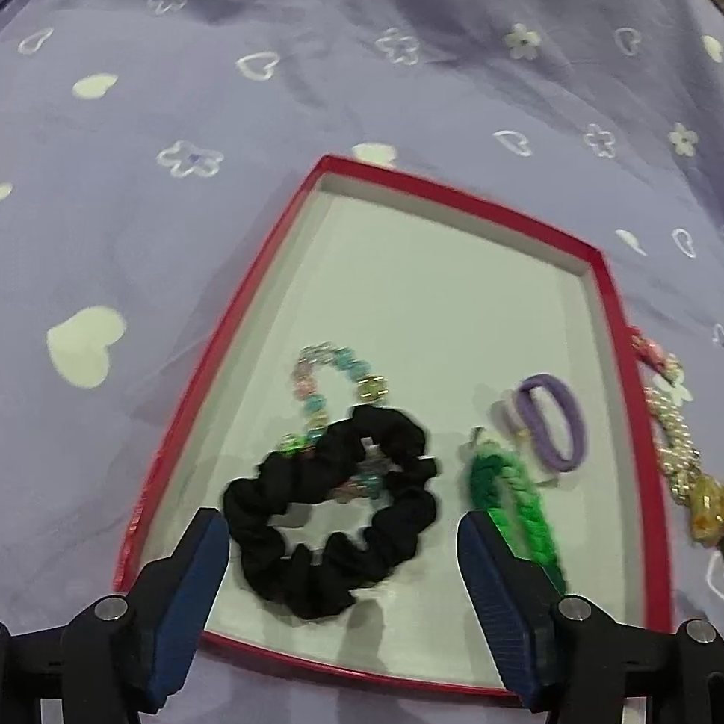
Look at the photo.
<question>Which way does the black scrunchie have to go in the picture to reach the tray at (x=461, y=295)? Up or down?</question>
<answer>up</answer>
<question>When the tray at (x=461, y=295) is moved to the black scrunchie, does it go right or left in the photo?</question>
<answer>left</answer>
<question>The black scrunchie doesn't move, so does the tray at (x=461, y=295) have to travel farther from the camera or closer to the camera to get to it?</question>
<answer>closer</answer>
